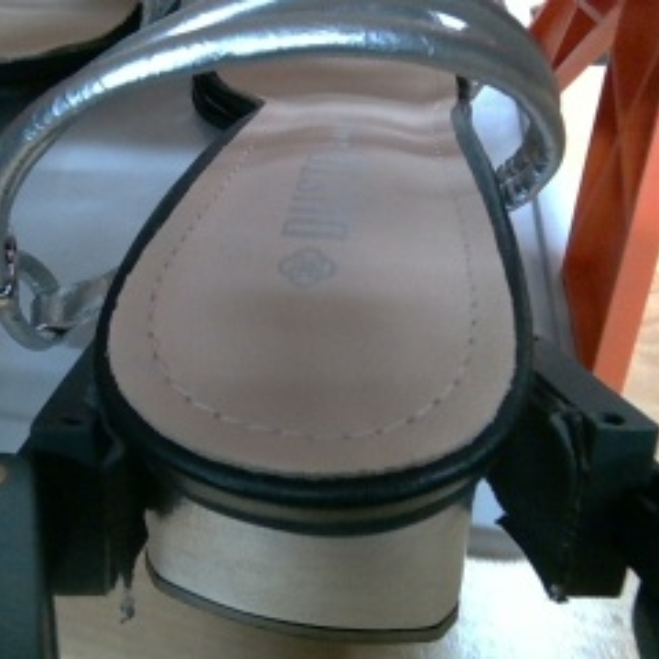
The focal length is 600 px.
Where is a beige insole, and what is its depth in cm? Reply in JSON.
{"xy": [314, 322], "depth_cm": 6.9}
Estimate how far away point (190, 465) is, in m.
0.058
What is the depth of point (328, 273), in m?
0.074
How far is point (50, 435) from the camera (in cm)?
6.2
